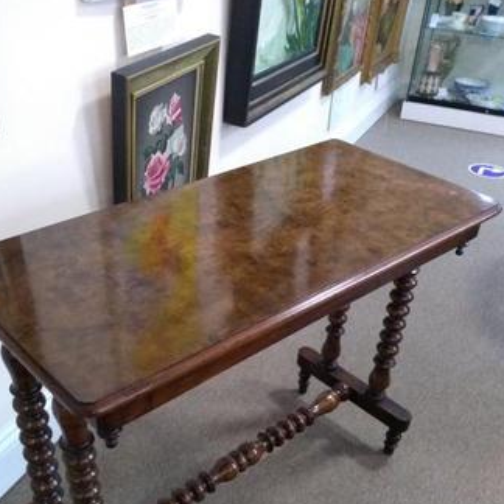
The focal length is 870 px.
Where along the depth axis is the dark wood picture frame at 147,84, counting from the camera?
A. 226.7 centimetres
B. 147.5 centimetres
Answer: A
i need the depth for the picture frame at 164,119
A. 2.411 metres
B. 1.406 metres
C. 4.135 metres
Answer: A
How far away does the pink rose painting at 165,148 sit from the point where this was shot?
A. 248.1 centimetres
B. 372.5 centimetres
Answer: A
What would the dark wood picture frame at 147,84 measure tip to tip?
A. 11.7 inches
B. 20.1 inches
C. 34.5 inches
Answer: B
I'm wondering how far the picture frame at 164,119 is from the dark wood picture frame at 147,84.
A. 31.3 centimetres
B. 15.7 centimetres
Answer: B
